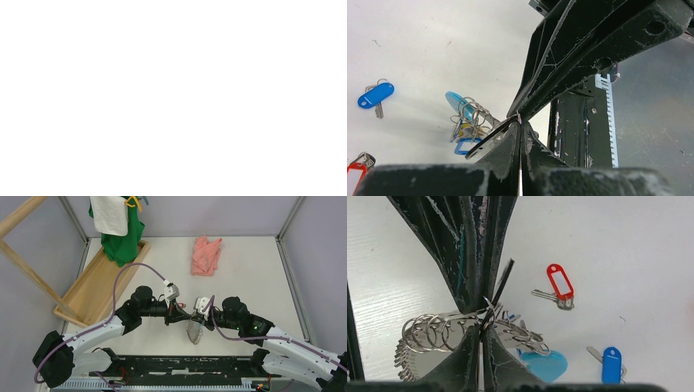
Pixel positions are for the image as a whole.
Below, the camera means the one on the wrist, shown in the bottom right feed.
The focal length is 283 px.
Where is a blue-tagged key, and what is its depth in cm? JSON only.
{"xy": [610, 364], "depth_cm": 32.2}
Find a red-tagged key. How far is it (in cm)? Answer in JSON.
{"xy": [559, 283], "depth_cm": 34.4}
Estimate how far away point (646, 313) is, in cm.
35.2
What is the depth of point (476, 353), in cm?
10.5
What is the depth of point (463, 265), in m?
0.119
